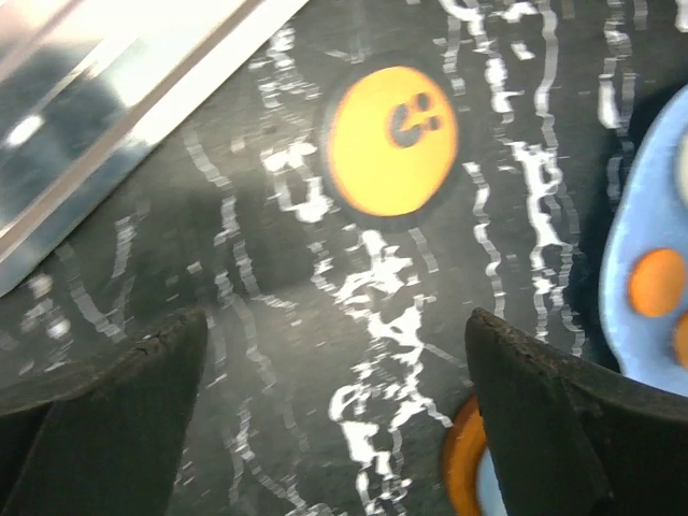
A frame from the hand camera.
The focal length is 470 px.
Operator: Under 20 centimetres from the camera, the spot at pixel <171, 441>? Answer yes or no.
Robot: yes
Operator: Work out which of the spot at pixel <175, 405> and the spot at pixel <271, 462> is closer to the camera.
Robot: The nearer one is the spot at pixel <175, 405>.
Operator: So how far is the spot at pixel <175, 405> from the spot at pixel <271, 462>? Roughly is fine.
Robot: That's roughly 15 centimetres.
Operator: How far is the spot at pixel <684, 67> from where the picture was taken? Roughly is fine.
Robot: Roughly 28 centimetres from the viewpoint.
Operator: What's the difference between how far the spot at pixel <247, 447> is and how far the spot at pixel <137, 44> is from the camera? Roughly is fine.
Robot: Around 4 centimetres deeper.
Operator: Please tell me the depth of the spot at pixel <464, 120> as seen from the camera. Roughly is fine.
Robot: About 25 centimetres.
